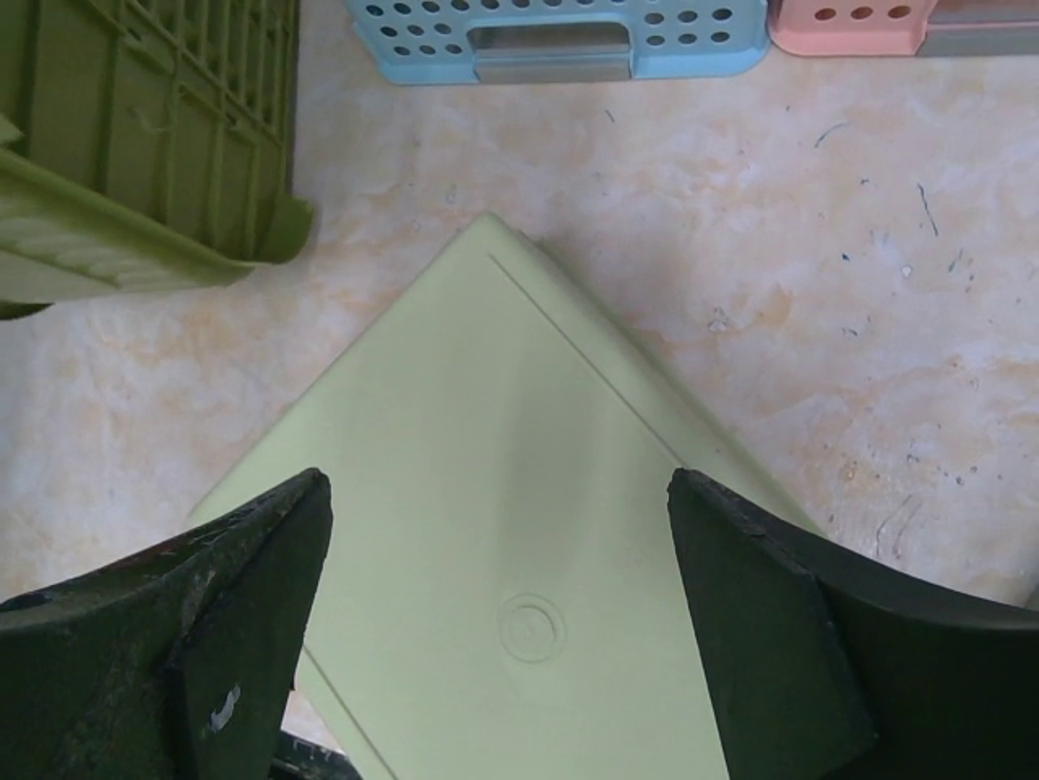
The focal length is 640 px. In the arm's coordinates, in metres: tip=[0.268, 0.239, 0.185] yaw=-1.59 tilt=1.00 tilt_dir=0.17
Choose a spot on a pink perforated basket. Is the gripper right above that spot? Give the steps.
Pink perforated basket: at (814, 28)
Where the gripper would land: (573, 474)
Error right in the picture ≈ 0.100 m
Error up in the picture ≈ 0.201 m
Picture right, in the arm's axes = (cos(yaw), sin(yaw)) = (cos(-1.59), sin(-1.59)) = (-0.019, -1.000)
Picture up, in the arm's axes = (-sin(yaw), cos(yaw)) = (1.000, -0.019)
Move = error right * picture right + error up * picture up = 0.100 * (-0.019, -1.000) + 0.201 * (1.000, -0.019) = (0.199, -0.104) m
Target = tip + move = (0.268, 0.239) + (0.199, -0.104) = (0.467, 0.135) m
Distance to move = sqrt(0.199^2 + (-0.104)^2) = 0.225 m
Lined up (within 0.02 m)? 0.225 >= 0.02, so no
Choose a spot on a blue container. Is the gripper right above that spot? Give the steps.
Blue container: at (424, 41)
Where the gripper would land: (573, 474)
Error right in the picture ≈ -0.081 m
Error up in the picture ≈ 0.209 m
Picture right, in the arm's axes = (cos(yaw), sin(yaw)) = (cos(-1.59), sin(-1.59)) = (-0.019, -1.000)
Picture up, in the arm's axes = (-sin(yaw), cos(yaw)) = (1.000, -0.019)
Move = error right * picture right + error up * picture up = -0.081 * (-0.019, -1.000) + 0.209 * (1.000, -0.019) = (0.211, 0.077) m
Target = tip + move = (0.268, 0.239) + (0.211, 0.077) = (0.479, 0.316) m
Distance to move = sqrt(0.211^2 + 0.077^2) = 0.225 m
Lined up (within 0.02 m)? 0.225 >= 0.02, so no
